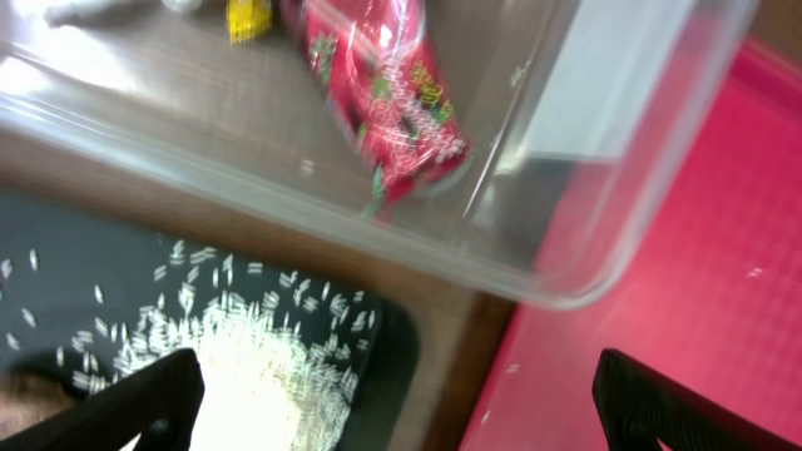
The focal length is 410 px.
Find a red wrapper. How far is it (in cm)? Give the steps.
Pixel: (360, 35)
Opposite edges: (333, 106), (433, 53)
Size in the image = √((433 − 333)² + (106 − 53)²) = 113 px
Actual size ≈ 4.6 cm
Depth = focal length × actual size / size in the image = 410 × 4.6 / 113 = 16.7 cm
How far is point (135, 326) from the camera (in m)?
0.184
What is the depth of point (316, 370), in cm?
20.6
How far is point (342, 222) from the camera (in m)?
0.104
